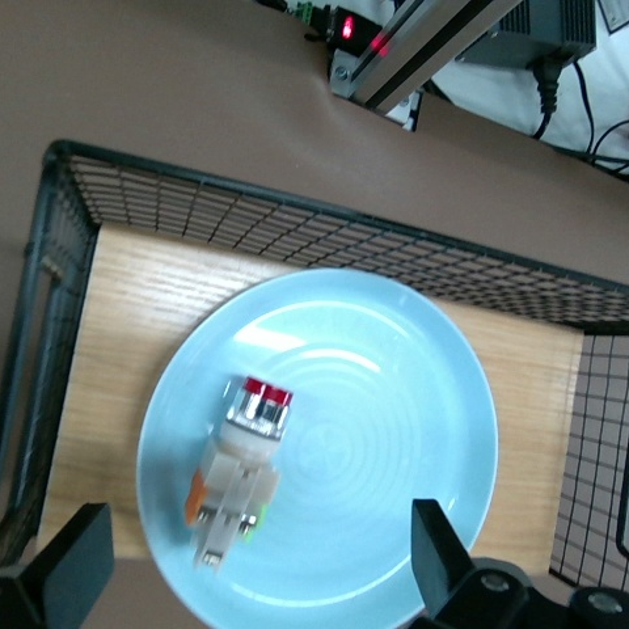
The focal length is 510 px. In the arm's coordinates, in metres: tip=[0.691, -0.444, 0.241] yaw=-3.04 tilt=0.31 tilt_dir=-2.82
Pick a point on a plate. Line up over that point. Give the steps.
Plate: pixel (392, 422)
Spot straight below the gripper: (235, 465)
Offset right in the image: about 0.095 m
Offset up in the image: about 0.002 m
Image right, in the arm's axes = (cos(yaw), sin(yaw)) = (cos(-3.04), sin(-3.04)) = (-0.995, -0.101)
Image up, in the arm's axes = (-sin(yaw), cos(yaw)) = (0.101, -0.995)
Move = offset right * image right + offset up * image up = 0.095 * (-0.995, -0.101) + 0.002 * (0.101, -0.995) = (-0.094, -0.012) m
Goal = tip + move = (0.691, -0.444) + (-0.094, -0.012) = (0.597, -0.456) m
Distance to move = sqrt((-0.094)^2 + (-0.012)^2) = 0.095 m
Lined up before the move (within 0.02 m)? 0.095 >= 0.02, so no
